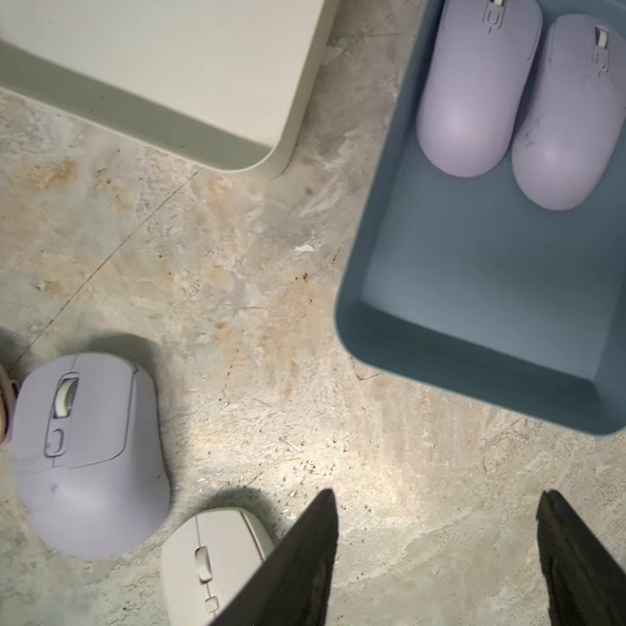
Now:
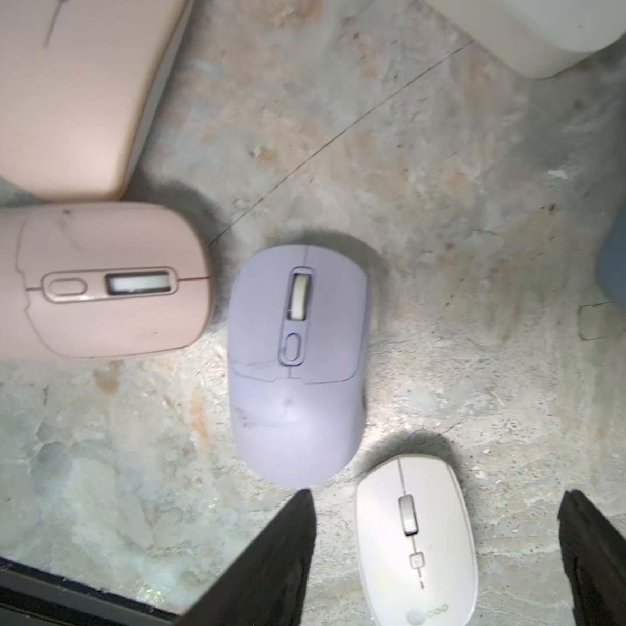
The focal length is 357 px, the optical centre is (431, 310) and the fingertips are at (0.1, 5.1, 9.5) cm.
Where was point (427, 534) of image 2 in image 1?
[220, 579]
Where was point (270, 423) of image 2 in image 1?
[43, 508]
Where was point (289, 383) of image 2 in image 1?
[55, 471]
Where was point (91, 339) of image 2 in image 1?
out of view
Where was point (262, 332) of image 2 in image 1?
[33, 433]
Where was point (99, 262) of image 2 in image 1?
out of view
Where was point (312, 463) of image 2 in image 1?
[95, 535]
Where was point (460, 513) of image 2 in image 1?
[255, 554]
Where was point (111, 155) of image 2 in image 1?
out of view
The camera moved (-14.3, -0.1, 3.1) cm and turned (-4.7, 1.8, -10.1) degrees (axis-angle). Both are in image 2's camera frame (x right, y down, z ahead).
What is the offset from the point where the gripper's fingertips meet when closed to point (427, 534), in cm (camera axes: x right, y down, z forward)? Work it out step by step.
In image 1: (220, 579)
Lens distortion: small
Without the rotation = (220, 579) rotated by (4.7, -1.8, 10.1) degrees = (176, 501)
Shift in x = 176 − 427 = -251 px
Pixels from centre = 176 − 431 = -255 px
Depth = (focal length × move right − pixels from centre × move ahead) / shift = (357 × (-14.3) − (-255) × 3.1) / (-251) = (-5105.1 − (-790.5)) / (-251) = -4314.6 / (-251) = 17.2 cm
Right of the camera ≈ -0.2 cm
Down from the camera ≈ 10.1 cm
Offset = (right, down, depth) − fingertips = (-0.2, 10.1, 17.2) − (0.1, 5.1, 9.5) = (-0.3, 5.0, 7.7) cm
Is that point where the fingertips would close? no
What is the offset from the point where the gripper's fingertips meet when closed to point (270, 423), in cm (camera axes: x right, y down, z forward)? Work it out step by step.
In image 1: (43, 508)
Lens distortion: small
Without the rotation = (43, 508) rotated by (4.7, -1.8, 10.1) degrees = (5, 407)
Shift in x = 5 − 270 = -265 px
Pixels from centre = 5 − 431 = -426 px
Depth = (focal length × move right − pixels from centre × move ahead) / shift = (357 × (-14.3) − (-426) × 3.1) / (-265) = (-5105.1 − (-1320.6)) / (-265) = -3784.5 / (-265) = 14.3 cm
Right of the camera ≈ -6.5 cm
Down from the camera ≈ 4.2 cm
Offset = (right, down, depth) − fingertips = (-6.5, 4.2, 14.3) − (0.1, 5.1, 9.5) = (-6.6, -0.9, 4.8) cm
Is that point where the fingertips would close? no
